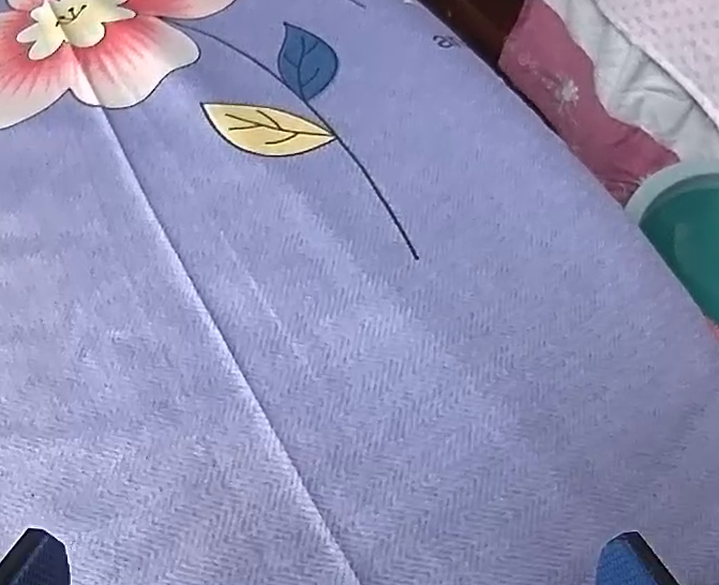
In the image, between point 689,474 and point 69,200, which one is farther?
point 69,200

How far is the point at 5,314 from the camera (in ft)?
0.66

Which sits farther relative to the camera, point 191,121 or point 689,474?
point 191,121

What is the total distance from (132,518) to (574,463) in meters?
0.13

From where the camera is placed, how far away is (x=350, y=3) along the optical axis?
311 mm

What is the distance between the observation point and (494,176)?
24.6 cm

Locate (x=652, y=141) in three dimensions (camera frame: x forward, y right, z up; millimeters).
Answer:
(582, 282, 150)

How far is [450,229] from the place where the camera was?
0.23 m

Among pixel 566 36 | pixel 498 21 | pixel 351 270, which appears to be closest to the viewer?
pixel 351 270

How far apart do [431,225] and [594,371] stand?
75 millimetres

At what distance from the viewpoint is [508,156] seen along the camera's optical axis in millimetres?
252

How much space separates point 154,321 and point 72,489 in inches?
2.33

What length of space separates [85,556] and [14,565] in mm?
80

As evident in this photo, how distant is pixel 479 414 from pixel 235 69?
0.18 meters

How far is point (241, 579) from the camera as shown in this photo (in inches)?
6.25

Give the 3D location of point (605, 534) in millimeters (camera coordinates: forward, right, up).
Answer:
(171, 72, -68)

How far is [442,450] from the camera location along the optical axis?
18.3cm

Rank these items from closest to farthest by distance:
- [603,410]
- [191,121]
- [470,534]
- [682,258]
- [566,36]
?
1. [470,534]
2. [603,410]
3. [191,121]
4. [682,258]
5. [566,36]

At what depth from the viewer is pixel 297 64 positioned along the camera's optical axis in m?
0.28

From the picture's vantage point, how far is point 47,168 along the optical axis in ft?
0.78

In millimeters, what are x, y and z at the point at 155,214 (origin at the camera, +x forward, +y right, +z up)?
(227, -72, 29)

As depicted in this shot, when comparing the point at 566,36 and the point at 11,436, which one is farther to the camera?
the point at 566,36

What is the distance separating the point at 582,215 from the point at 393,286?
8.1 cm
